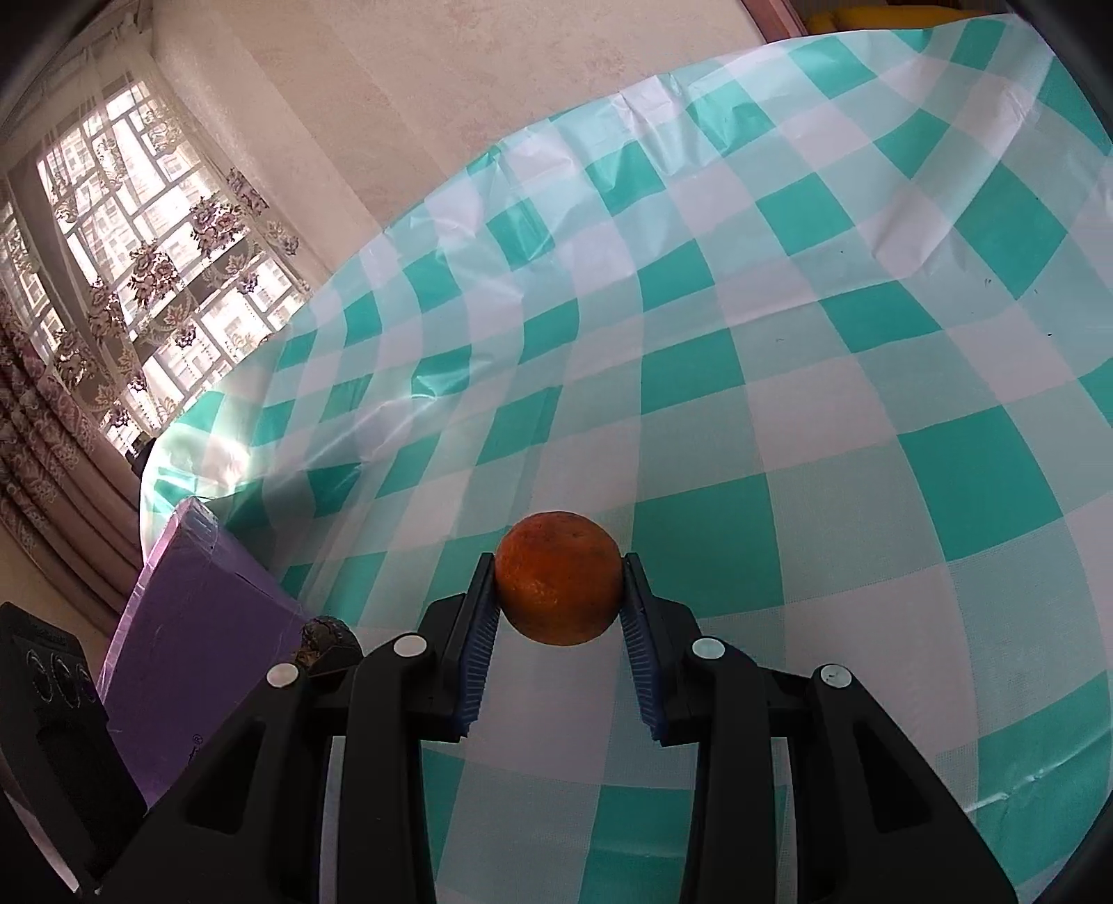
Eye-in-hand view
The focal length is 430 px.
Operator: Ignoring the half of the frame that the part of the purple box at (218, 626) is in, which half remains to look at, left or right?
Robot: Right.
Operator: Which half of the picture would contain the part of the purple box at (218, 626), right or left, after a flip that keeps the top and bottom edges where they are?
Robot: Right.
